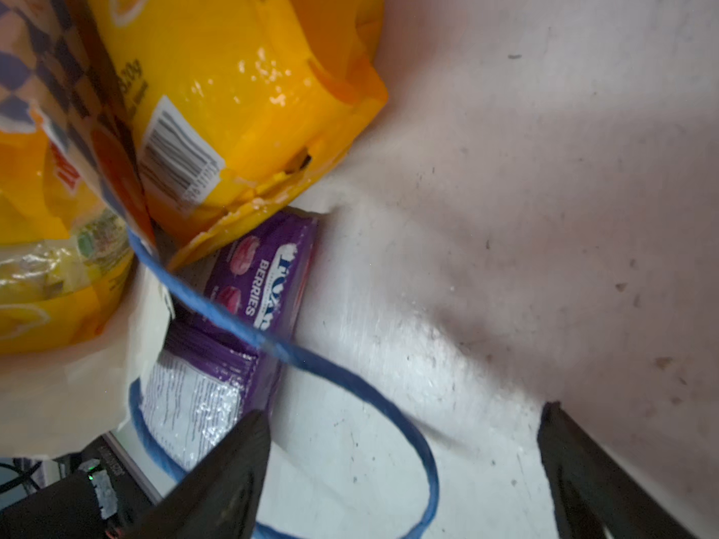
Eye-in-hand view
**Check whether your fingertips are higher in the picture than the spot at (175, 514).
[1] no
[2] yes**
2

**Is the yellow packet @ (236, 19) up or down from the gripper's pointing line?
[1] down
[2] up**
2

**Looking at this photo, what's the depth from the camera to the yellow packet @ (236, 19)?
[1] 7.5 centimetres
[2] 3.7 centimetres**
1

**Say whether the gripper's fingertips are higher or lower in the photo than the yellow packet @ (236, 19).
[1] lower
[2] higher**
1

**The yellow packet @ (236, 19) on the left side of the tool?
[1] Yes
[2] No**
1

